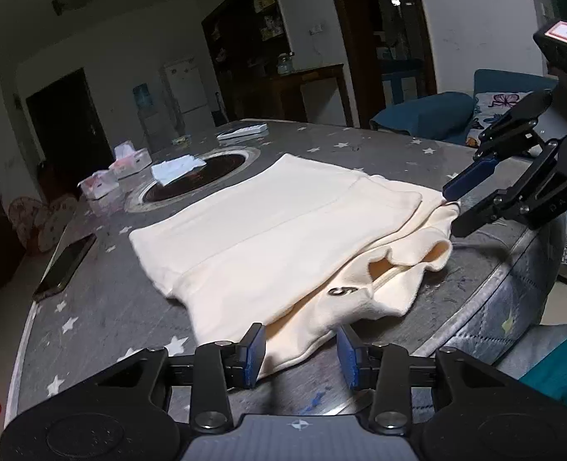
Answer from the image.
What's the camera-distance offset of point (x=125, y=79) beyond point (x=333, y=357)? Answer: about 3.80 metres
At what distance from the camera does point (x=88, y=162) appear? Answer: about 4.07 metres
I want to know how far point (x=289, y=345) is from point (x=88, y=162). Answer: about 5.08 metres
